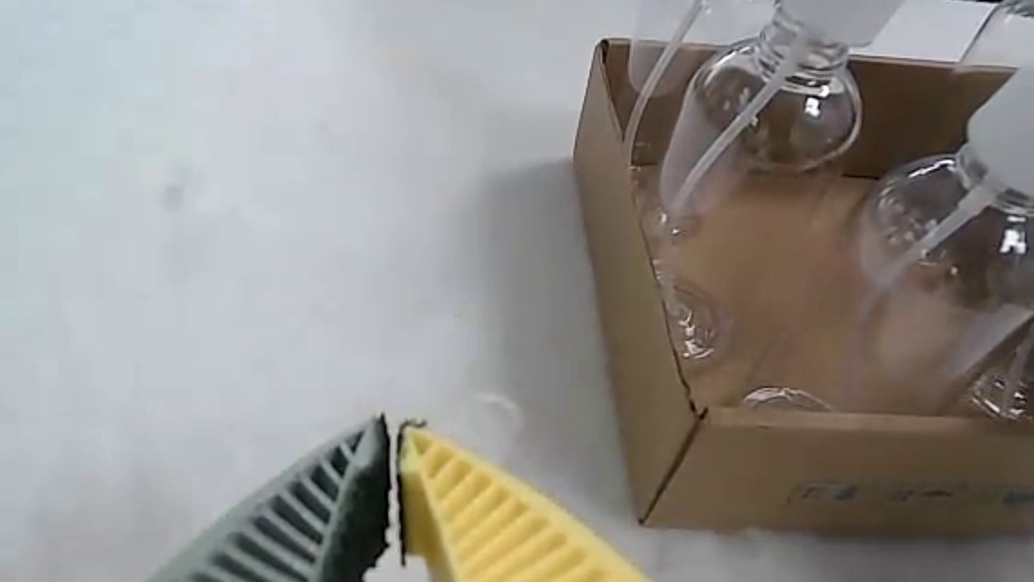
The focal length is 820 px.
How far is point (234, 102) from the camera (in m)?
0.31
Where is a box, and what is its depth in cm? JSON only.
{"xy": [710, 466], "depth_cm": 18.4}
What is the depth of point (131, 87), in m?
0.31
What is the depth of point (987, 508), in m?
0.20
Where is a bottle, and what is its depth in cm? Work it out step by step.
Location: (770, 116)
Edge pixels: (716, 54), (860, 118)
Size in the image = √((860 − 716)² + (118 − 54)²) = 158 px
Real size ≈ 3.8 cm
Distance from the camera = focal length × real size ÷ size in the image = 820 × 3.8 ÷ 158 = 19.7 cm
